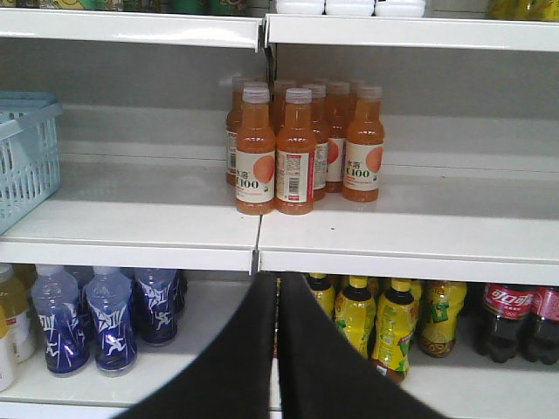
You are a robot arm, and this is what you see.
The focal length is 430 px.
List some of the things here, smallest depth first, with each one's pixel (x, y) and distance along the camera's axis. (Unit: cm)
light blue plastic basket: [29, 151]; 65.0 cm
orange juice bottle: [256, 137]; 65.3 cm
orange juice bottle: [296, 142]; 65.9 cm
orange juice bottle: [278, 106]; 68.4 cm
orange juice bottle: [319, 125]; 69.5 cm
yellow bottle: [396, 320]; 70.1 cm
yellow bottle: [355, 312]; 70.7 cm
orange juice bottle: [365, 132]; 72.1 cm
yellow bottle: [14, 303]; 72.7 cm
orange juice bottle: [336, 103]; 74.8 cm
orange juice bottle: [355, 85]; 76.6 cm
cola bottle: [506, 307]; 76.9 cm
yellow bottle: [444, 299]; 77.2 cm
orange juice bottle: [233, 119]; 77.2 cm
cola bottle: [541, 340]; 79.3 cm

